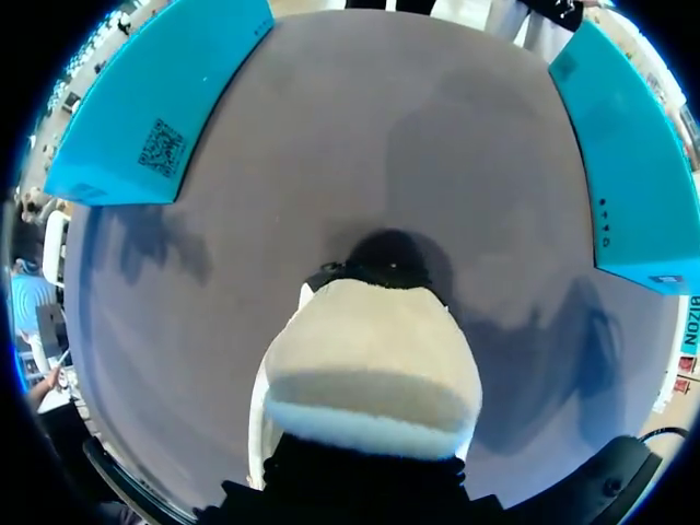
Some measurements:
Question: distance pixel (x=383, y=113) and pixel (x=463, y=135)
Use mm. Just the number.
Answer: 67

Question: How far does pixel (x=234, y=395) lie from the point of view of this shot, in mm? Just the number.
Answer: 147

Question: For the log: distance between pixel (x=499, y=225) and pixel (x=284, y=243), in mm? Just the number.
Answer: 154

Question: Can you tell how far pixel (x=224, y=252) is from the camera, in mm? Just the number.
Answer: 152

Question: Guess how far pixel (x=499, y=225) is from the lens. Use mm. Just the number.
Answer: 147

Question: Quick check: how far is pixel (x=234, y=395) from pixel (x=240, y=400), in mm? Just the number.
Answer: 6

Question: Where along the depth axis is pixel (x=240, y=400), counting from the camera, in mm? Just the number.
Answer: 146

